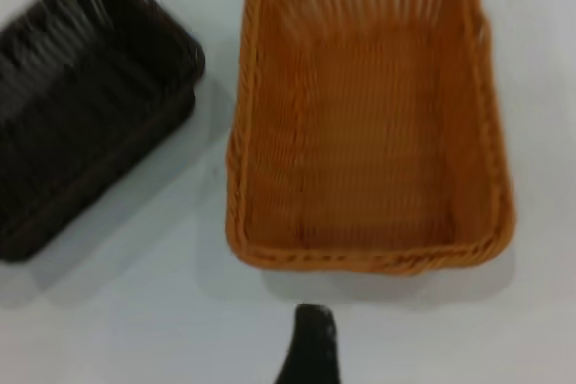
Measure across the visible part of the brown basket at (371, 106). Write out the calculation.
Actual size ~ 18.9 cm
Opposite edges: (234, 118), (497, 100)
Size in pixels = sqrt((497 - 234)**2 + (118 - 100)**2) = 264 px
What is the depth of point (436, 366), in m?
0.441
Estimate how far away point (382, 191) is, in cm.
50.1
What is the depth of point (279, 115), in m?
0.530
